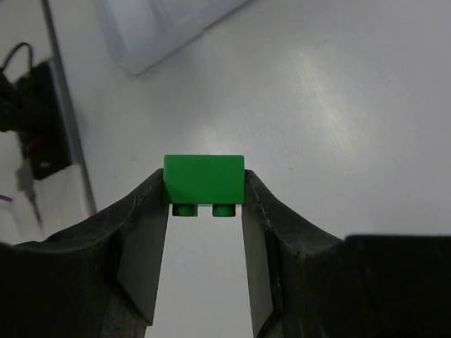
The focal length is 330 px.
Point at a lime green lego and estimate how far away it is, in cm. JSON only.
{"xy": [200, 179], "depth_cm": 12.7}
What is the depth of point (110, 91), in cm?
51.2
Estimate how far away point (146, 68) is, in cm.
49.4
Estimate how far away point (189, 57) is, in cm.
47.2
